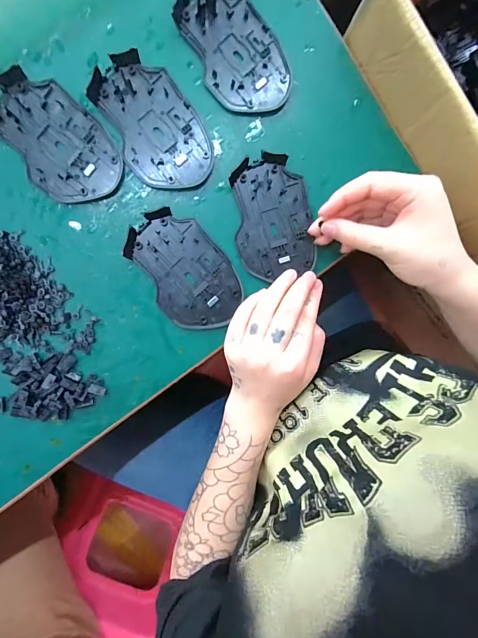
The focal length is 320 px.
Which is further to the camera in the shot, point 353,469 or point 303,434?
point 303,434

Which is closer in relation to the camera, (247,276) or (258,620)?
(258,620)

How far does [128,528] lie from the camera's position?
1.14 metres

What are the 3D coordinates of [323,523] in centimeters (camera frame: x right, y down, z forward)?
(6.2, 14.9, 23.8)

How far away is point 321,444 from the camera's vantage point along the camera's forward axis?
0.975 ft

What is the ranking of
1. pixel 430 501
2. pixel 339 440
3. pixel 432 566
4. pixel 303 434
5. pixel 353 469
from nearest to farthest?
1. pixel 432 566
2. pixel 430 501
3. pixel 353 469
4. pixel 339 440
5. pixel 303 434

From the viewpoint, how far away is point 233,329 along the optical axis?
0.951 ft

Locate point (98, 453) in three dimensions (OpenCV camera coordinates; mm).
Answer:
(-222, 213, 514)

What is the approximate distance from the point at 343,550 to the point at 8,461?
0.29m

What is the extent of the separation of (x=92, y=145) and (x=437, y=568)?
1.241ft

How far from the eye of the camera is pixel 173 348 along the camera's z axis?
12.08 inches

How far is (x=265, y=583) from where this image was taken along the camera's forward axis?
233mm

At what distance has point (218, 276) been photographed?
0.30 metres

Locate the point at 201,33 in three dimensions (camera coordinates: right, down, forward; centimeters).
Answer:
(-3.2, -24.6, 28.0)

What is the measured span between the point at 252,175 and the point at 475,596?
0.31 meters

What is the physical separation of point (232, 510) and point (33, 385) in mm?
228

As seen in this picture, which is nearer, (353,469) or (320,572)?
(320,572)

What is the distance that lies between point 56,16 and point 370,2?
26.2 centimetres

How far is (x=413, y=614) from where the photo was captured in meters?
0.16

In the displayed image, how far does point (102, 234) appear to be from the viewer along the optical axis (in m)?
0.29

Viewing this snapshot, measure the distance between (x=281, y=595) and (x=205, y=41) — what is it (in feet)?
1.43

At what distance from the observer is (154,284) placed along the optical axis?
296 mm

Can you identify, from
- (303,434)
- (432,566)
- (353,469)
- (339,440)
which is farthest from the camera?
(303,434)
